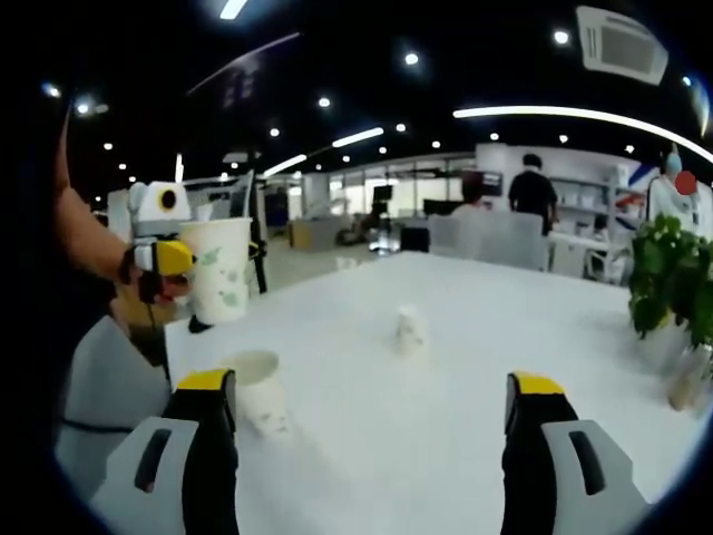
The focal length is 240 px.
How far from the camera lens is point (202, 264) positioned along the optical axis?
0.477 ft

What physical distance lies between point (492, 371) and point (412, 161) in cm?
625.6

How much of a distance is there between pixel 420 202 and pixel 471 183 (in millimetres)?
3268

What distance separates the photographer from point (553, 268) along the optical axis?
203.4 cm

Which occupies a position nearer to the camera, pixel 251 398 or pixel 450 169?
pixel 251 398

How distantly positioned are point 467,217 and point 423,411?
42.26 inches

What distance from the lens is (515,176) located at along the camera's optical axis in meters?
2.006

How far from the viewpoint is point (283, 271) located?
412.6cm

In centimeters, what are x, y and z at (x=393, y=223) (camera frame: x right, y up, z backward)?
(63.3, 119.3, -574.4)

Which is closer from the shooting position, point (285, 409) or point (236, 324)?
point (285, 409)

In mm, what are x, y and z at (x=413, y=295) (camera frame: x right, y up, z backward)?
(133, -70, -680)

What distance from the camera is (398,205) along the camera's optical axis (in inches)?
241.20

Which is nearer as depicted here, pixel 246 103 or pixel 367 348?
pixel 367 348

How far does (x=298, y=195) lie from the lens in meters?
5.689

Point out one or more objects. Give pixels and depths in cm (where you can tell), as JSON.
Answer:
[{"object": "white table", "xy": [447, 457], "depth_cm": 19.3}, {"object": "upright cup", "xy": [259, 394], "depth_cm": 19.0}, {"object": "potted plant", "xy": [671, 293]}]

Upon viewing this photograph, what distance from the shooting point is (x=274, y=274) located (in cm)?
392.6

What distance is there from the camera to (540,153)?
11.365 ft

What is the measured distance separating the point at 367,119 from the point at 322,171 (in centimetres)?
224.4
